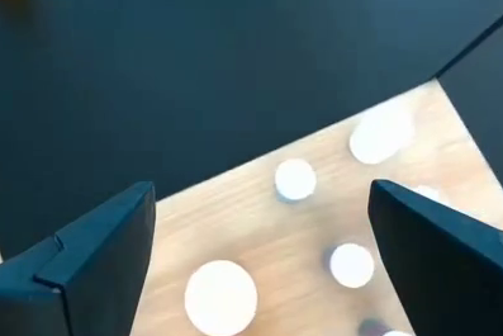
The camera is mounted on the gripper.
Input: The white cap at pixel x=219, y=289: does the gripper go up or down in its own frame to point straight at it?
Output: It's down.
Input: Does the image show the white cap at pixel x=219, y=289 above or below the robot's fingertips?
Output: The white cap at pixel x=219, y=289 appears below the robot's fingertips in the image.
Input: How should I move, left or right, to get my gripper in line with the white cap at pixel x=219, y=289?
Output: I'd say left.
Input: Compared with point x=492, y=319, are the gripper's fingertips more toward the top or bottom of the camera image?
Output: The gripper's fingertips are nearer the top of the camera image than point x=492, y=319.
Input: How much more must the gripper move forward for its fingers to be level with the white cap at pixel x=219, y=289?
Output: Something like 11.4 cm.
